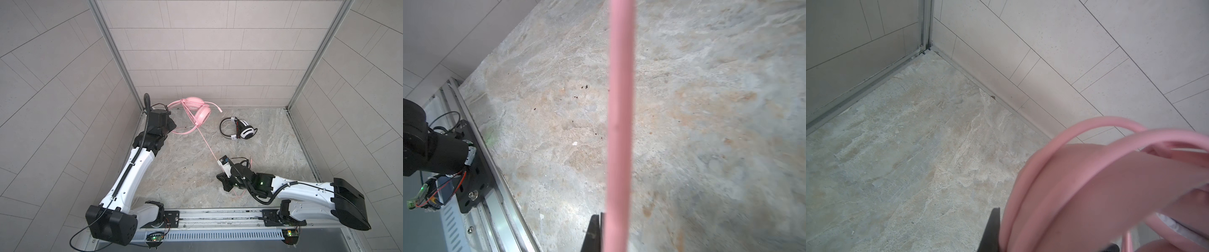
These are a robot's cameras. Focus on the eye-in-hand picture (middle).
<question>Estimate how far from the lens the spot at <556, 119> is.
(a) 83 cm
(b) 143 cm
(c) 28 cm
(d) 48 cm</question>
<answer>c</answer>
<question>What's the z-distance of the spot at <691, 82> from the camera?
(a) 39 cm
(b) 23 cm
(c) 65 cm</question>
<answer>b</answer>
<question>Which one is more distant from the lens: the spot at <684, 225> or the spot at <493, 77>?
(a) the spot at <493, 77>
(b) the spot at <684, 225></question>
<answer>a</answer>
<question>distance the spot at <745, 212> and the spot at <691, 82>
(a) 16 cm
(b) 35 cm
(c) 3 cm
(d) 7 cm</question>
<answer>a</answer>
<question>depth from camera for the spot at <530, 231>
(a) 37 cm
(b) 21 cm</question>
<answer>b</answer>
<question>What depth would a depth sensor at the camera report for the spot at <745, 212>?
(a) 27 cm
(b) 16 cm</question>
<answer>b</answer>
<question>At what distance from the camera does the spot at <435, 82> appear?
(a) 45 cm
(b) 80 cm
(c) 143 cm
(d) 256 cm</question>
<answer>a</answer>
